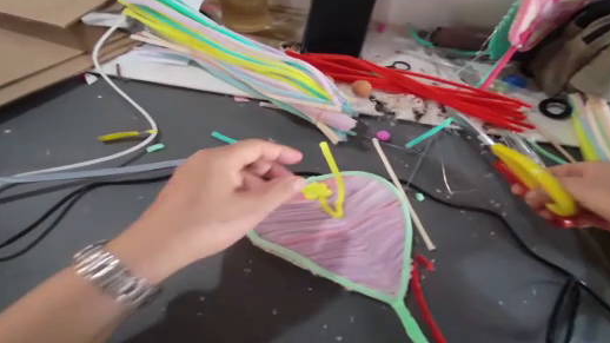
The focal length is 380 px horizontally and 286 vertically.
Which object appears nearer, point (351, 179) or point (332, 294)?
point (332, 294)

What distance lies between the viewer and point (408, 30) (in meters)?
0.55

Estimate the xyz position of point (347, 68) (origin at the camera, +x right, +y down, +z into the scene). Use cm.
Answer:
(5.3, -16.8, 46.9)

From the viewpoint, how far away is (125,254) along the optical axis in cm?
21.5

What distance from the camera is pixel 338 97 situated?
15.79 inches

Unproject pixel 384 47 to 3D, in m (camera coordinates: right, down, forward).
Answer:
(0.114, -0.233, 0.543)

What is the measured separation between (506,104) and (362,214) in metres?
0.27

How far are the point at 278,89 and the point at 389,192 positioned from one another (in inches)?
7.35

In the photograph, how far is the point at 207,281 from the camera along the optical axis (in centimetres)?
31.7

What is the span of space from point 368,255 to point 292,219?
7.9 centimetres

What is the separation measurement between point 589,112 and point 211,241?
0.48m

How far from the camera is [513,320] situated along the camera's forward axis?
322 millimetres

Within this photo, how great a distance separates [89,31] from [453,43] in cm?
47.1

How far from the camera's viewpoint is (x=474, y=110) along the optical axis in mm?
463

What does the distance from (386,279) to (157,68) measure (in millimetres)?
397

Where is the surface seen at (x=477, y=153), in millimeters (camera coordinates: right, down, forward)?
(198, -27, 436)

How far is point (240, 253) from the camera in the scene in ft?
1.11

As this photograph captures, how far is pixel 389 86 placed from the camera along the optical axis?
1.544 ft

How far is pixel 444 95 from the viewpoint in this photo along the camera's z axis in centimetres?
46.6
